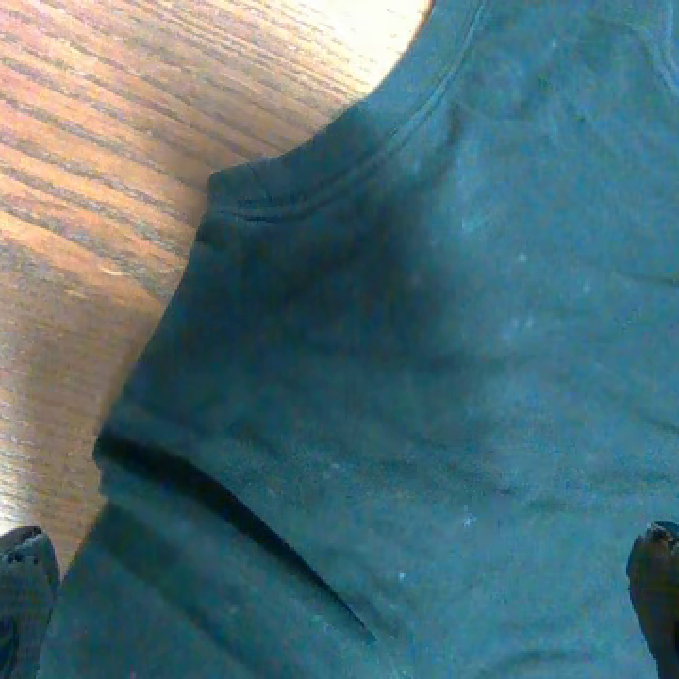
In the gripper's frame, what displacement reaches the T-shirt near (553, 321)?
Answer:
0.084 meters to the right / 0.030 meters down / 0.155 meters forward
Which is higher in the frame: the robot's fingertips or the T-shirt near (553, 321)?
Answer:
the T-shirt near (553, 321)
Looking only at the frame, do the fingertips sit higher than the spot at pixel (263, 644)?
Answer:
yep
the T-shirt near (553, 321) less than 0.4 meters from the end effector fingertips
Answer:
yep
